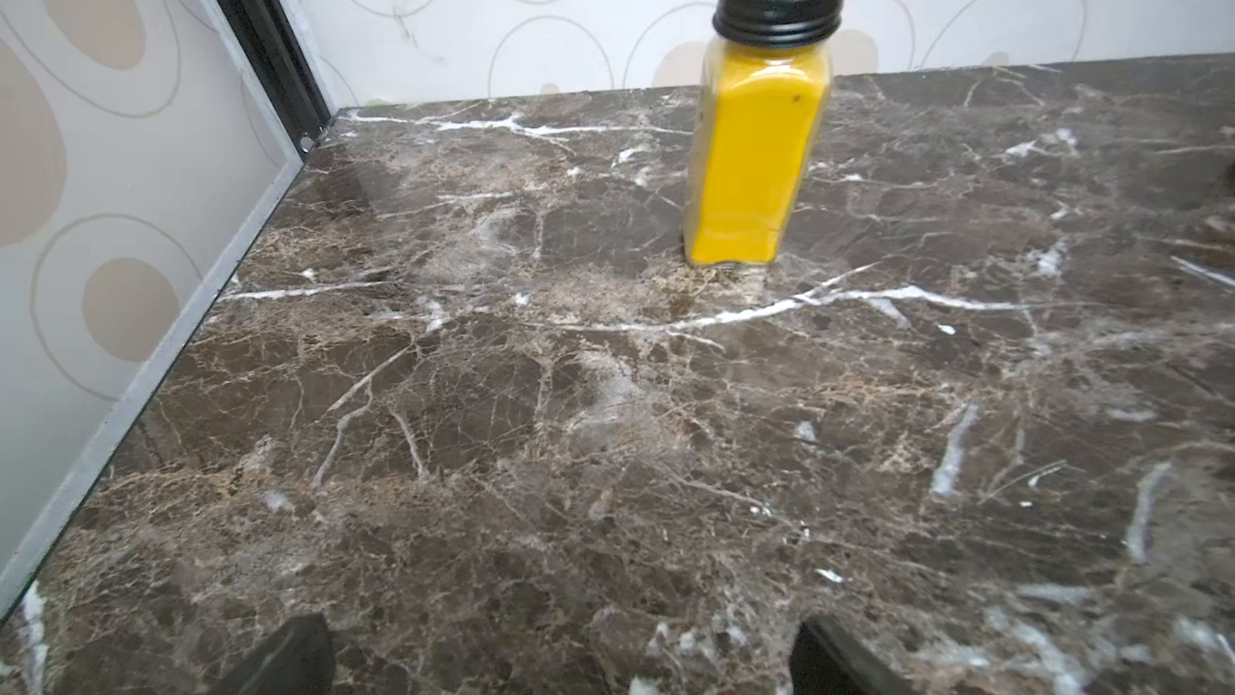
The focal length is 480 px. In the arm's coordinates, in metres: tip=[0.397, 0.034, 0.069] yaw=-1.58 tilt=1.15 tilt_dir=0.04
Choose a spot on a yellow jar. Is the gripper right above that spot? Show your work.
Yellow jar: at (757, 162)
Where the gripper would land: (579, 688)
Gap right in the image: about 0.080 m
Gap up in the image: about 0.160 m
Image right, in the arm's axes = (cos(yaw), sin(yaw)) = (cos(-1.58), sin(-1.58)) = (-0.009, -1.000)
Image up, in the arm's axes = (-sin(yaw), cos(yaw)) = (1.000, -0.009)
Move = gap right * image right + gap up * image up = 0.080 * (-0.009, -1.000) + 0.160 * (1.000, -0.009) = (0.159, -0.081) m
New position = tip + move = (0.397, 0.034) + (0.159, -0.081) = (0.556, -0.047) m
Distance to move = sqrt(0.159^2 + (-0.081)^2) = 0.178 m
Lined up (within 0.02 m)? 0.178 >= 0.02, so no
